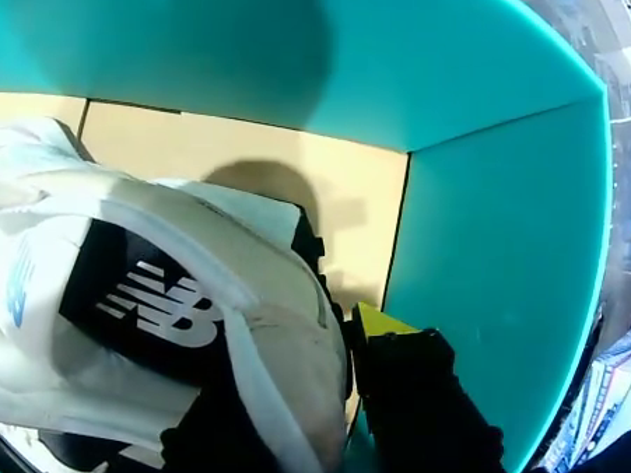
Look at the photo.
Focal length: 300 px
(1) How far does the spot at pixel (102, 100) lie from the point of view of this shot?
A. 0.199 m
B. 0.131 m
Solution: B.
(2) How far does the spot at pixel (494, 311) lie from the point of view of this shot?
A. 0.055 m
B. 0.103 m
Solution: B.
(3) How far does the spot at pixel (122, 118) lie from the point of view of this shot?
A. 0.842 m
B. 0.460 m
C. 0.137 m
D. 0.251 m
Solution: C.
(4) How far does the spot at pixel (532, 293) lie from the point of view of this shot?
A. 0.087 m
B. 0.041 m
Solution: A.
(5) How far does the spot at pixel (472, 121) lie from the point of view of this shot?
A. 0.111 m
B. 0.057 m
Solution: A.
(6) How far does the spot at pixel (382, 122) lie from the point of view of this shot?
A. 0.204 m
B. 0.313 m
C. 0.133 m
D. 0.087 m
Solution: C.
